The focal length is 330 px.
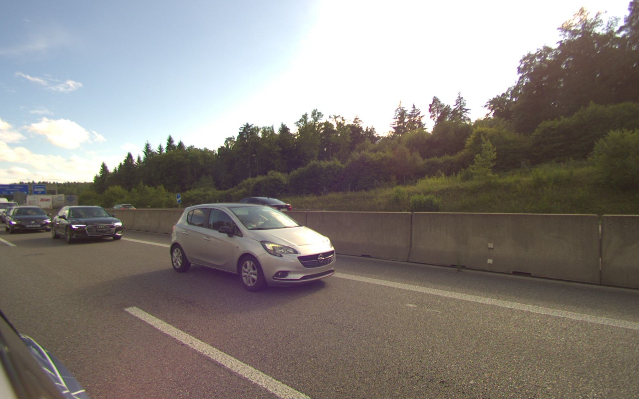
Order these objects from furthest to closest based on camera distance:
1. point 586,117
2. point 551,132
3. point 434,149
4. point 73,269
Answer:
point 434,149, point 551,132, point 586,117, point 73,269

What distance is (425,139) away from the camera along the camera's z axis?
59002 mm

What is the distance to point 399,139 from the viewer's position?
2814 inches

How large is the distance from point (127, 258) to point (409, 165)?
3678cm

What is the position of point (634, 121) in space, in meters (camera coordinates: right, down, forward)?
(26.83, -6.25, 27.83)

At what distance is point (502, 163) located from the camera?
34607 mm

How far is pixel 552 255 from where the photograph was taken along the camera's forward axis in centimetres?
616

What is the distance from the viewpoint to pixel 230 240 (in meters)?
5.84

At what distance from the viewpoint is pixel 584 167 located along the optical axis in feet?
82.4

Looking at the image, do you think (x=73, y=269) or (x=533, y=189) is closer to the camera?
(x=73, y=269)

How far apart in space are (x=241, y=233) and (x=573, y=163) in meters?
33.7

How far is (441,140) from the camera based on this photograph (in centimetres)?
5929

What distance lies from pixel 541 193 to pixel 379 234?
74.7 ft

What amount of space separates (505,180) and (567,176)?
416 cm

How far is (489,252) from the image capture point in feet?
22.5

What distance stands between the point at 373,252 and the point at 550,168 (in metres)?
29.7

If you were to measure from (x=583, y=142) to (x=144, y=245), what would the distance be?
3625 cm

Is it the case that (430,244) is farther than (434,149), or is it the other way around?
(434,149)

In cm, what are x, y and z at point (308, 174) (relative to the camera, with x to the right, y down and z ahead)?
(-86, -345, 4885)

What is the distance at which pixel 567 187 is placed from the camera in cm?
2464

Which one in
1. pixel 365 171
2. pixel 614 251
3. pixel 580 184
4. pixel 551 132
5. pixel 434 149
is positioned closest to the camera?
pixel 614 251

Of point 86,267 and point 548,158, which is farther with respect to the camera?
point 548,158

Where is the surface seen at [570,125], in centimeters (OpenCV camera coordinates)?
(2406, -669, 3122)
